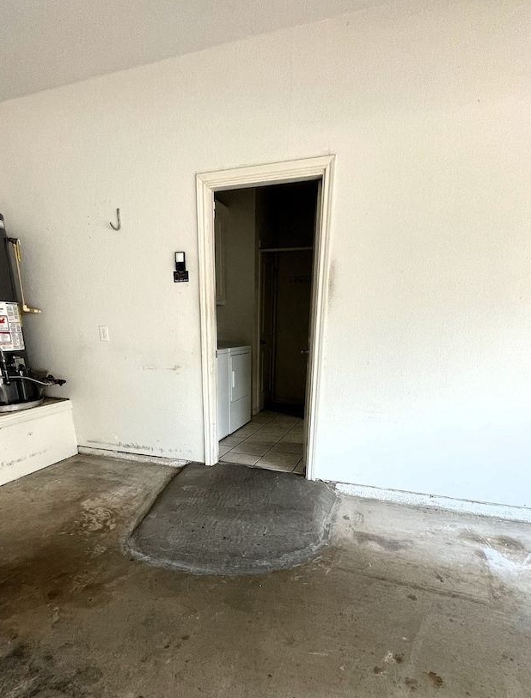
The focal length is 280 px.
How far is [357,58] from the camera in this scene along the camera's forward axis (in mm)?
1543

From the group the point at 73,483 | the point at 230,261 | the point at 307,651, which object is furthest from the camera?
the point at 230,261

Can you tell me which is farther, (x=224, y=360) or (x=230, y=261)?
(x=230, y=261)

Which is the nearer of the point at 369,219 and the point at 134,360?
the point at 369,219

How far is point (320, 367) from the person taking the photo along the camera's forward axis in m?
1.87

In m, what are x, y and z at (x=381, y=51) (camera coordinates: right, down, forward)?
(0.63, -1.63, 1.51)

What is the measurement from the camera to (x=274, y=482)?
2.01 m

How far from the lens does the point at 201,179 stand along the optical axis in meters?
1.87

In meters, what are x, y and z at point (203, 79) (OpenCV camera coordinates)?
(-0.40, -1.73, 1.78)

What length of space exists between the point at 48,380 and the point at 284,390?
2754 mm

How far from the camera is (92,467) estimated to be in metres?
2.32

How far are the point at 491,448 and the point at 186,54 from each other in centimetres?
310

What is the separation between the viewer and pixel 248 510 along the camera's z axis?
1.74 meters

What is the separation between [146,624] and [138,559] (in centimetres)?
36

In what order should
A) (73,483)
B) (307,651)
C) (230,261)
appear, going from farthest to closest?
(230,261) > (73,483) > (307,651)

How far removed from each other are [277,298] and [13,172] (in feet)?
9.60

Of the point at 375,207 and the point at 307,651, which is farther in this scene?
the point at 375,207

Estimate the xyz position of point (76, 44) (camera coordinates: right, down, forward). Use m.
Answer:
(-1.17, -1.89, 1.72)

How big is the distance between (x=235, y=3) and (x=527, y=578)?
3.21m

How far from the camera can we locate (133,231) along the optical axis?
6.84 ft

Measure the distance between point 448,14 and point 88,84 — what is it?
7.55 ft

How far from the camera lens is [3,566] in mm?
1385

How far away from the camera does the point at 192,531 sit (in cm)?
160
